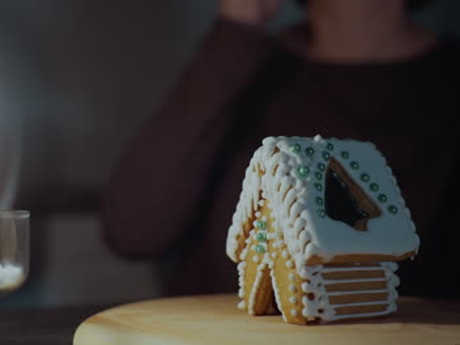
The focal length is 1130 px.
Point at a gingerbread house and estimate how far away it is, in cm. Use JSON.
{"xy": [319, 231], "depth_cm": 66.5}
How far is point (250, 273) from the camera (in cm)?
72.9
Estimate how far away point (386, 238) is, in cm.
69.0
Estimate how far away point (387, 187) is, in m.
0.719
